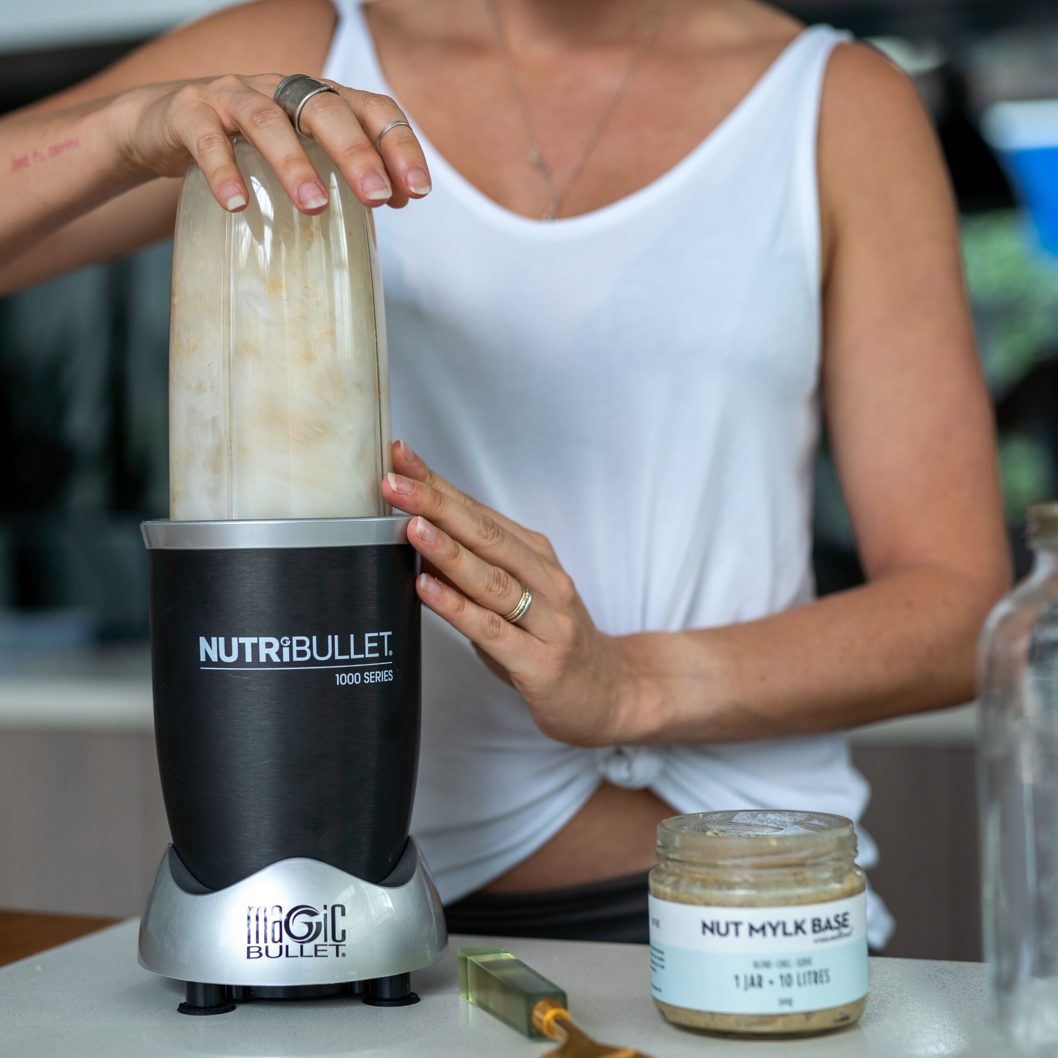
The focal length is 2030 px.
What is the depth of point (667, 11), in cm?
129.9
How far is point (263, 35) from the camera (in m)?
1.234
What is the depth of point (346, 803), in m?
0.904
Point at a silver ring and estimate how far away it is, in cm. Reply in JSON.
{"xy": [299, 95], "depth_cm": 92.0}
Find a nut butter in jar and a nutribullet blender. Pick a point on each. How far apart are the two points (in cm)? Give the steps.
Nut butter in jar: pixel (758, 924), depth ≈ 82.0 cm
Nutribullet blender: pixel (286, 616), depth ≈ 87.9 cm
Gap across the image ≈ 23.3 cm
Depth gap = 87.9 − 82.0 = 5.9 cm
Straight-line distance = √(gap across the image² + depth gap²) = √(23.3² + 5.9²) = 24.0 cm
